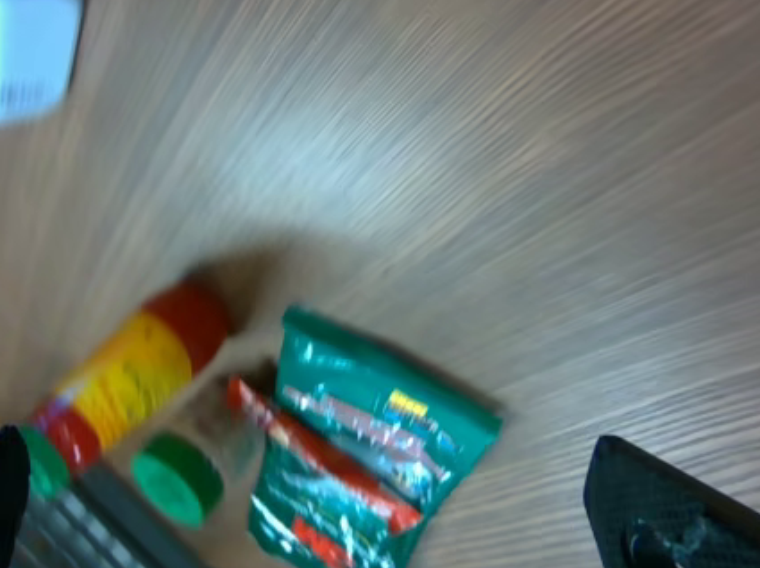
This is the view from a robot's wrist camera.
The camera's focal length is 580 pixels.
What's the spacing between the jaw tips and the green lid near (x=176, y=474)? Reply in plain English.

The distance from the fingertips to the green lid near (x=176, y=474) is 31.4 cm.

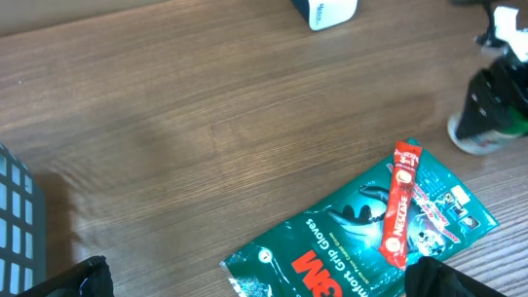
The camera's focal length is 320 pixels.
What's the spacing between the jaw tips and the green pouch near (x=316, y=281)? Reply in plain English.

The distance from the fingertips to the green pouch near (x=316, y=281) is 25.6 cm.

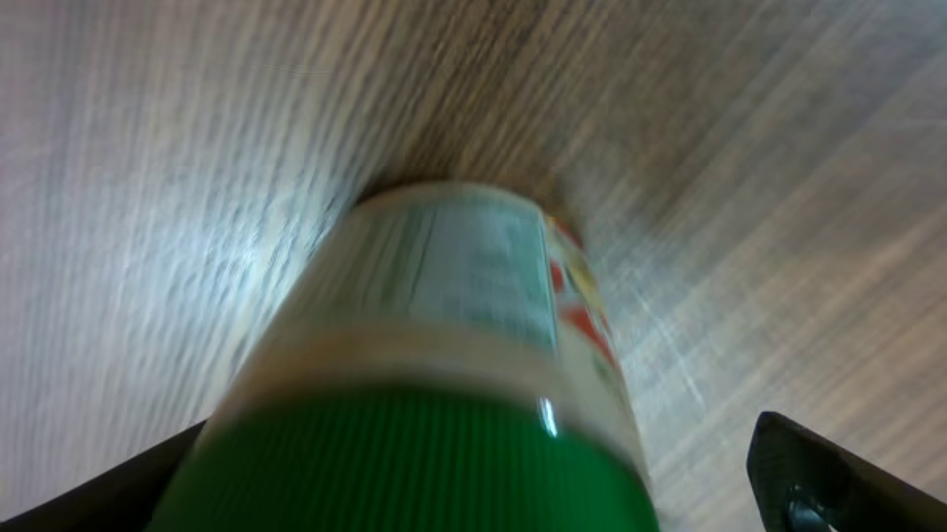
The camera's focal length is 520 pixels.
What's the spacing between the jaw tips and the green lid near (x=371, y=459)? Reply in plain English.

The distance from the fingertips to the green lid near (x=371, y=459) is 4.5 cm.

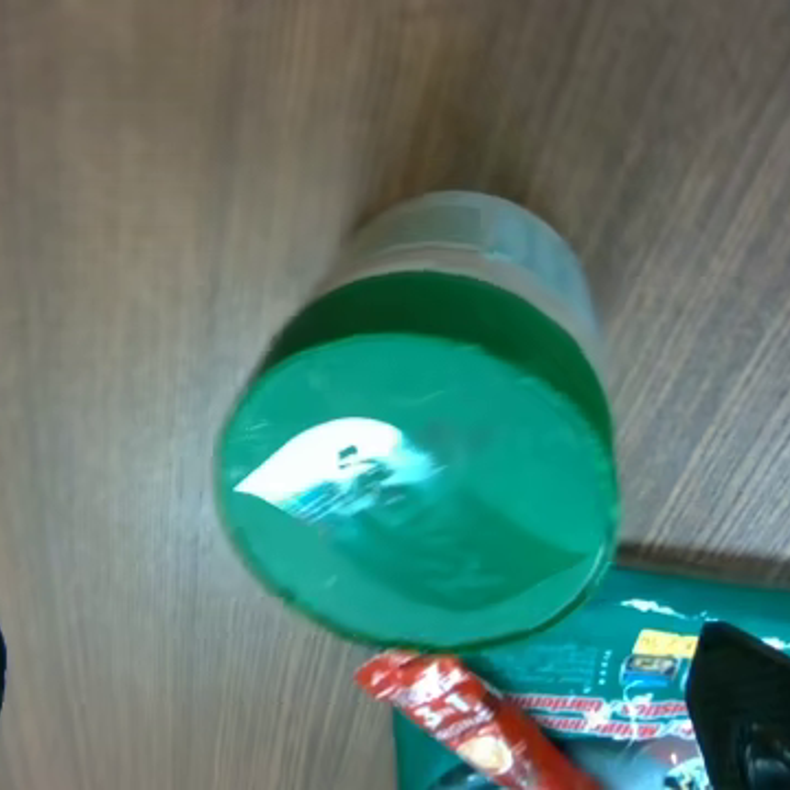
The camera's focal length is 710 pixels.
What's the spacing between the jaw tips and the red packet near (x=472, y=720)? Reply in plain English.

The distance from the fingertips to the red packet near (x=472, y=720) is 15.1 cm.

